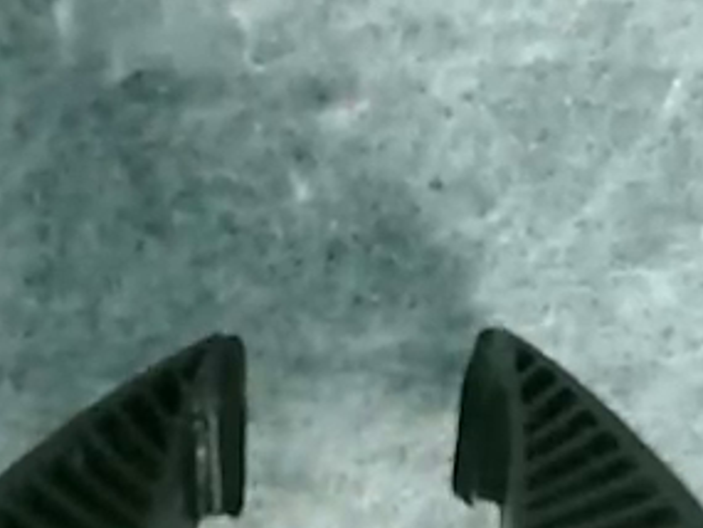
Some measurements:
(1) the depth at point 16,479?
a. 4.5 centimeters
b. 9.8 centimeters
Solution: b. 9.8 centimeters
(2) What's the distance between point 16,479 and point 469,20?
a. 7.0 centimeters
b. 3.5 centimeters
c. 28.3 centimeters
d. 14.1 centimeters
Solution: a. 7.0 centimeters
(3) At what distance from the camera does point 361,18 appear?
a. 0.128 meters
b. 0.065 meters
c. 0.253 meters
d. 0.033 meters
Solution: a. 0.128 meters
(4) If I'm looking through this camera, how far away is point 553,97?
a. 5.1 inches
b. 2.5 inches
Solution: a. 5.1 inches
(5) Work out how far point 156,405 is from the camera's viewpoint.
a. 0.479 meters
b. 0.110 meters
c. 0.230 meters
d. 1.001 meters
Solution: b. 0.110 meters
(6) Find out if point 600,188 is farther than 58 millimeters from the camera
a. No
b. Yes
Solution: b. Yes
